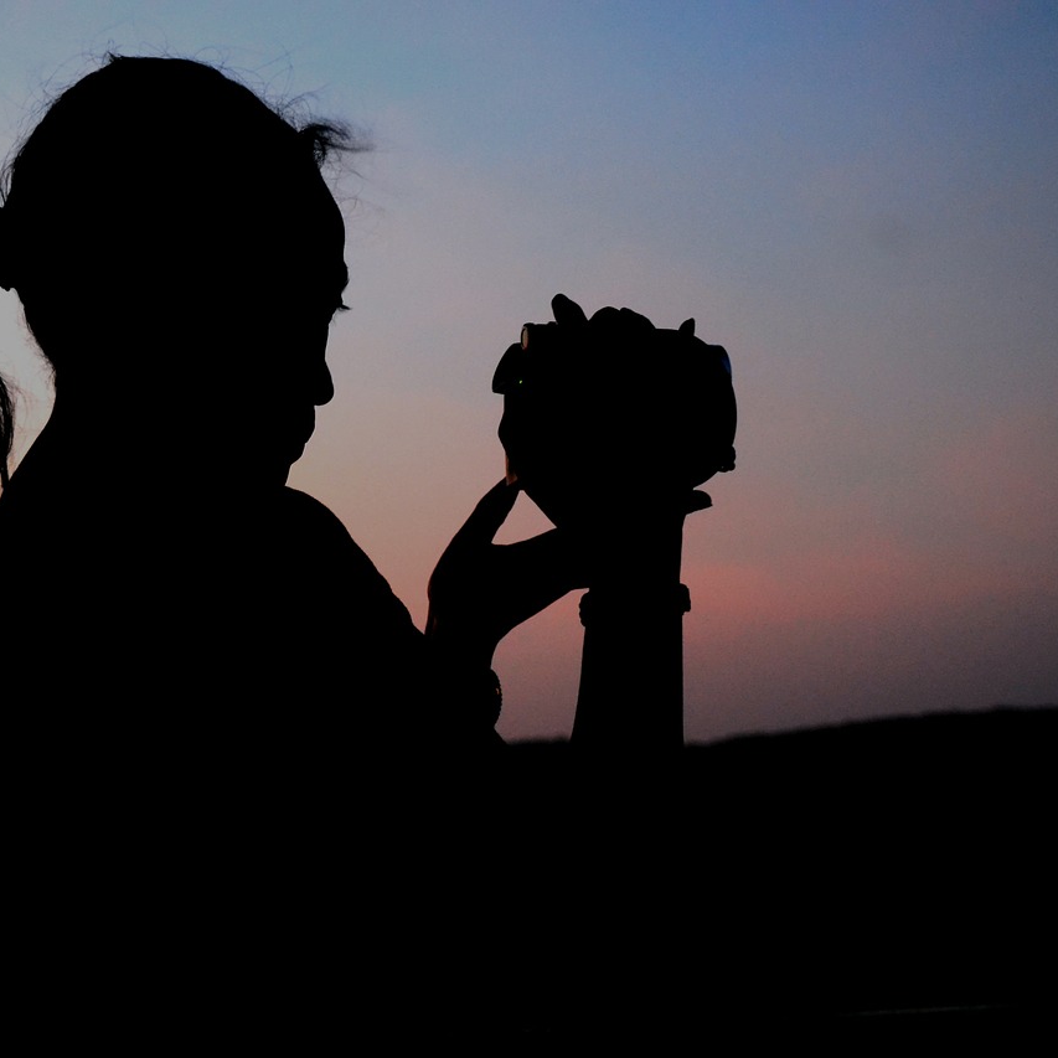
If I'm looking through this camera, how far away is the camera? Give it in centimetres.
79.4 cm
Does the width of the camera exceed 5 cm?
Yes
